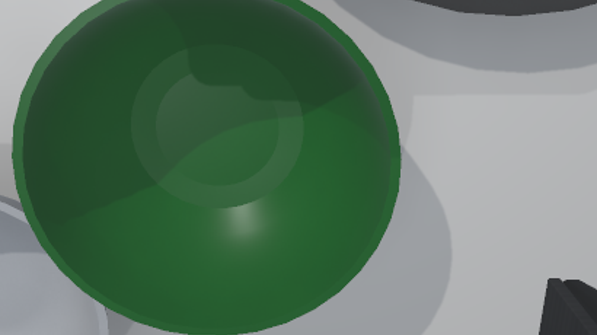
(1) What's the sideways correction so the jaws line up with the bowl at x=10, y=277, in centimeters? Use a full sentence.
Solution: The arm's lateral step to align the jaws with the bowl at x=10, y=277 is 9.5 cm to the left.
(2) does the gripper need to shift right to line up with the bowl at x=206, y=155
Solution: No.
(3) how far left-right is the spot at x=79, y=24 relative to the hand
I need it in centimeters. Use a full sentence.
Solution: The left-right offset of the spot at x=79, y=24 with respect to the end effector is 4.9 cm to the left.
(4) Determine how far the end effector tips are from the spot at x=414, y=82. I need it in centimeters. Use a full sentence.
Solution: The gap from the gripper tips to the spot at x=414, y=82 is around 14.1 cm.
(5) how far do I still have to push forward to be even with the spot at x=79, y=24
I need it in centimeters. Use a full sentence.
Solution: Only counting the approach direction, the spot at x=79, y=24 is forward of the fingertip plane by 8.7 cm.
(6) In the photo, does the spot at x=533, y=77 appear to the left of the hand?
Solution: No.
